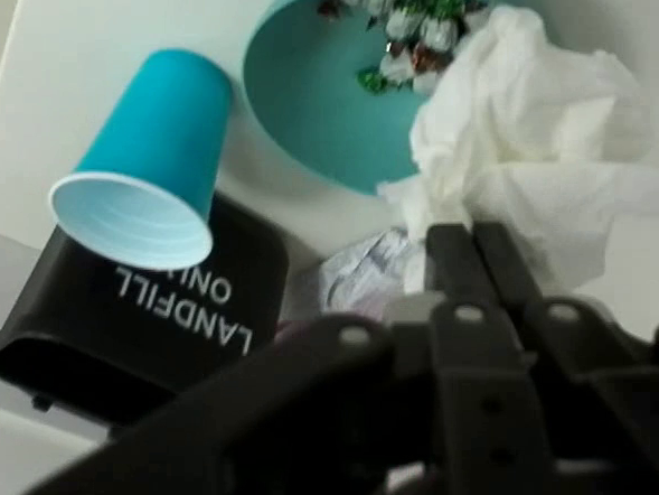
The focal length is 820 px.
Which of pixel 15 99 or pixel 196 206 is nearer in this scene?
pixel 196 206

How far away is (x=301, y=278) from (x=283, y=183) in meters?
0.133

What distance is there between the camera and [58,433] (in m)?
0.792

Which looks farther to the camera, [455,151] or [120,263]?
[120,263]

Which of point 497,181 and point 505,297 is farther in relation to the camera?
point 497,181

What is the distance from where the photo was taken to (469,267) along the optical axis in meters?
0.147

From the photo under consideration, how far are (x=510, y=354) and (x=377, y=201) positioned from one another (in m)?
0.494

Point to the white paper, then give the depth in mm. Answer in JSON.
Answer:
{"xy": [534, 119], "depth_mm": 169}

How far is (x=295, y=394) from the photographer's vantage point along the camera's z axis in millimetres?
107

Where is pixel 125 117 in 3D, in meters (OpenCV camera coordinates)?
(-0.121, -0.078, 0.481)

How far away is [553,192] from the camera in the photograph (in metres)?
0.164

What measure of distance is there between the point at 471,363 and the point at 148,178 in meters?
0.361

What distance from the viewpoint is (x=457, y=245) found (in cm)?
15.5

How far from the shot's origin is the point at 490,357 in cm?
11.6

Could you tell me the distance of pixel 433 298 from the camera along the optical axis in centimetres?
14.4

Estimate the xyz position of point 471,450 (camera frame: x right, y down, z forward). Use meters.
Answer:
(0.015, 0.022, 0.092)

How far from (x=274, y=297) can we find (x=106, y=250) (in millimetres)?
171

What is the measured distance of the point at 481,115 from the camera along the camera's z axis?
170 mm
